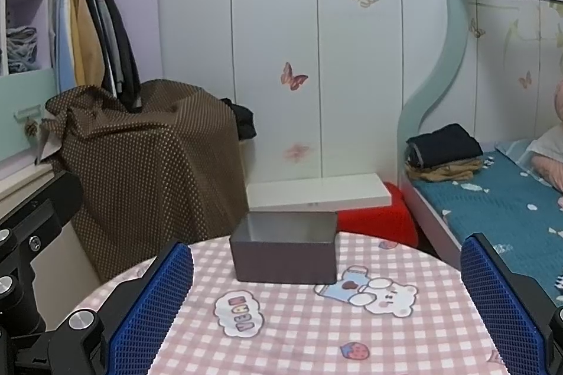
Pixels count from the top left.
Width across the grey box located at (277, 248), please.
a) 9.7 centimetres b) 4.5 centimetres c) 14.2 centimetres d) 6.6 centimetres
c

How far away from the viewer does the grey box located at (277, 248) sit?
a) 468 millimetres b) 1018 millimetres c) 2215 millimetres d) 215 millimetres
a

